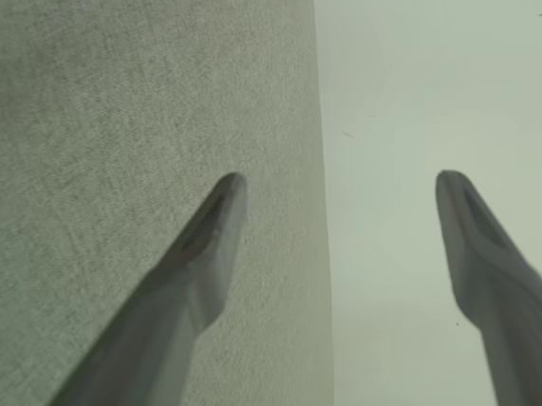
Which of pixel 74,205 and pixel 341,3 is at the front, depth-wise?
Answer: pixel 74,205
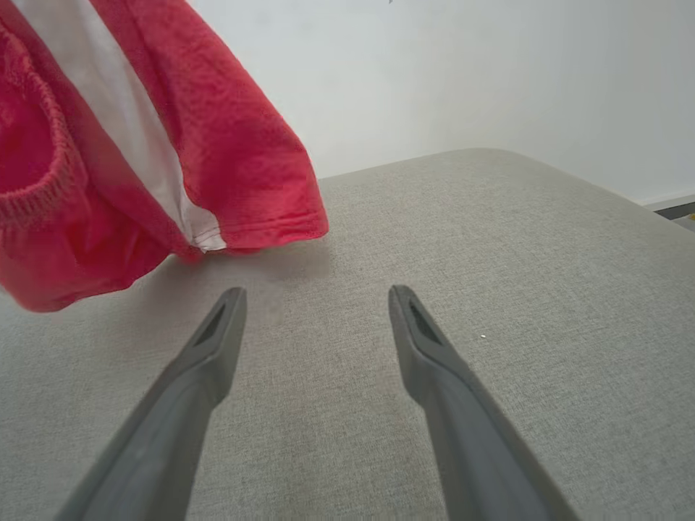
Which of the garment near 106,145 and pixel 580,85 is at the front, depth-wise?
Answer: the garment near 106,145
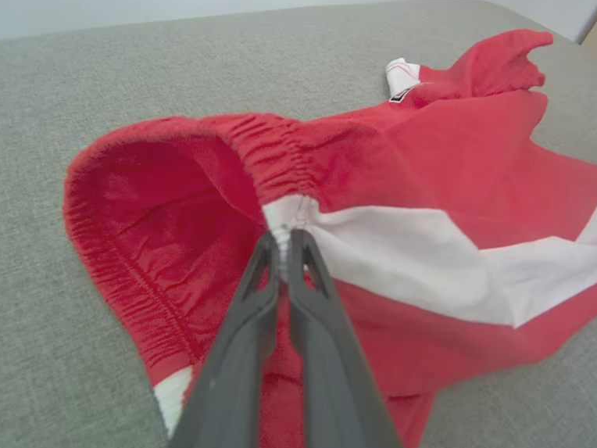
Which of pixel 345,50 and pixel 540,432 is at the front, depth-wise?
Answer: pixel 540,432
